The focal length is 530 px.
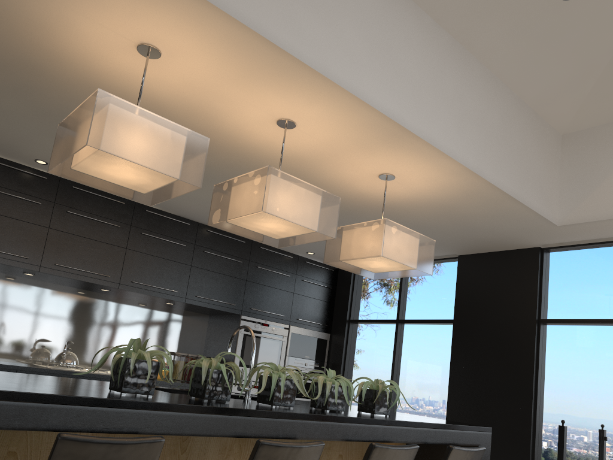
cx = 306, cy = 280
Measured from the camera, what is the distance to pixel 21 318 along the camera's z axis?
5114 millimetres

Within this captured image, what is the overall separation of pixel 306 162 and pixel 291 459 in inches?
87.2

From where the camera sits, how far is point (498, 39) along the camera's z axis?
11.6 ft

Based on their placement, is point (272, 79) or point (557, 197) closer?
point (272, 79)

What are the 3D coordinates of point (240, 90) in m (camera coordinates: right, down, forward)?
(-0.37, -1.05, 2.92)

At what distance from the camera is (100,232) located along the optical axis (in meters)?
4.98

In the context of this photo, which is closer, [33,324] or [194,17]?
[194,17]

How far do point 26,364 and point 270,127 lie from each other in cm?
344

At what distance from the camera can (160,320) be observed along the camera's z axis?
6.06 metres

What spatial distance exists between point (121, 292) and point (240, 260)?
1.36m

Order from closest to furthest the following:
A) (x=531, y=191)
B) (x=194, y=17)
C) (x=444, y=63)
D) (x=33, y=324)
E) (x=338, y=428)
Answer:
(x=194, y=17) → (x=338, y=428) → (x=444, y=63) → (x=531, y=191) → (x=33, y=324)

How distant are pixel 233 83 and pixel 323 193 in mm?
768

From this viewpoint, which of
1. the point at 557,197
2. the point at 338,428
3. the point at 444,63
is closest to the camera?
the point at 338,428

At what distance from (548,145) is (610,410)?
88.6 inches

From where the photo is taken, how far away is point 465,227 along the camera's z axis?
4.74 meters

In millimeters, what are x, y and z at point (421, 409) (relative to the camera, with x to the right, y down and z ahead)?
(1243, 1395, 5730)

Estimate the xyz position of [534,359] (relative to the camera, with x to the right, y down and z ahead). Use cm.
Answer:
(209, 72, 483)

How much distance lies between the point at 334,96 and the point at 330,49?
0.78 ft

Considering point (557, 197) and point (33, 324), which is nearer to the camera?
point (557, 197)

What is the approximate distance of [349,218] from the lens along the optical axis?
491cm

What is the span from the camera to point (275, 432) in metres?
2.33

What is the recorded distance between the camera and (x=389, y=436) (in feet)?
9.29

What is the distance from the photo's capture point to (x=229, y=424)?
7.16 feet
